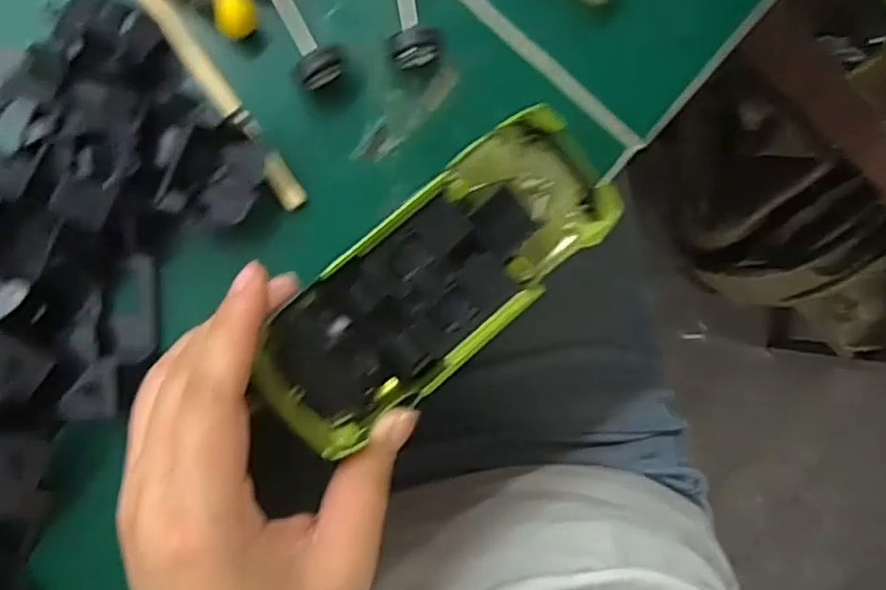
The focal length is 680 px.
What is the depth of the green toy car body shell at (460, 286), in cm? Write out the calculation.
Opposite edges: (277, 419), (583, 160)
Real size ~ 13.8 cm
Size in the image = sqrt((583 - 277)**2 + (419 - 160)**2) = 401 px
Distance from the camera = focal length * real size / size in the image = 680 * 13.8 / 401 = 23.4 cm
